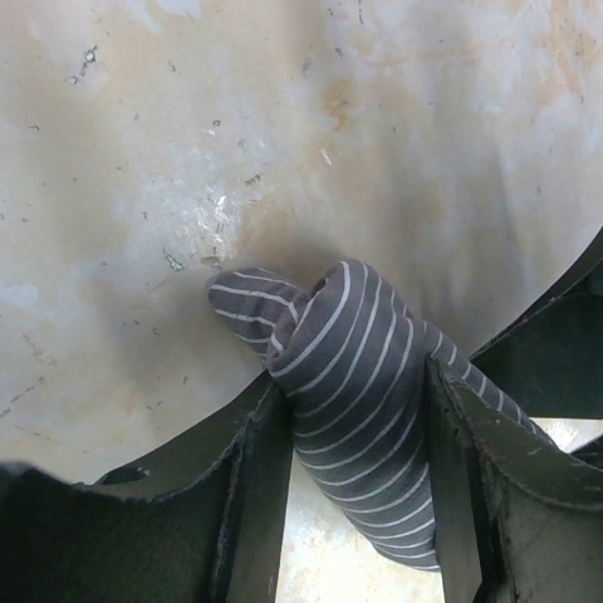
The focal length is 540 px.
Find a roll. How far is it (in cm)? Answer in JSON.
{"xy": [351, 339], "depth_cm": 13.0}
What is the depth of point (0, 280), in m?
0.12
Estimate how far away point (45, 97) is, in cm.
12.5
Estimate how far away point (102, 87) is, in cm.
13.1
